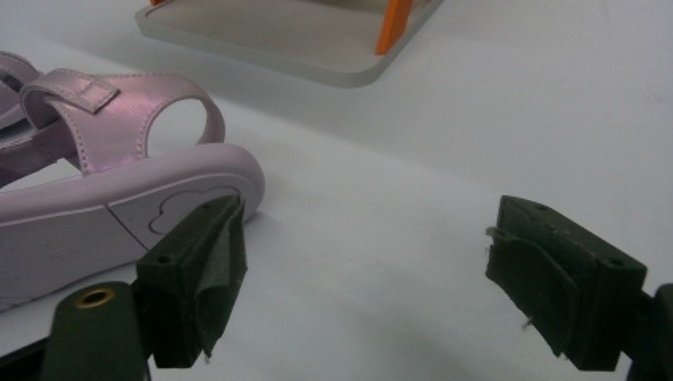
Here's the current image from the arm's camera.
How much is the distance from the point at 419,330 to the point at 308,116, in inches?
Approx. 5.7 in
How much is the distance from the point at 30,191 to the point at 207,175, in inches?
Approx. 2.1 in
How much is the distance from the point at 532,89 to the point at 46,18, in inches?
Approx. 17.7 in
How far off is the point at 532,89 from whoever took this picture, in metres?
Approx. 0.228 m
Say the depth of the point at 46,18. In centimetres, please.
Approx. 34.5 cm
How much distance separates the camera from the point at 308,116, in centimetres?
Approx. 22.2 cm
